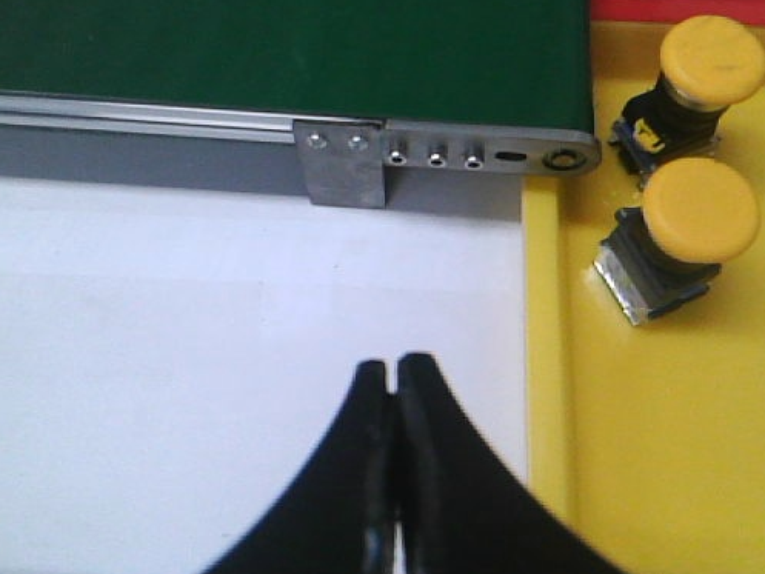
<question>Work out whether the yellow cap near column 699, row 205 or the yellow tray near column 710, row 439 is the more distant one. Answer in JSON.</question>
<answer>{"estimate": "yellow tray"}</answer>
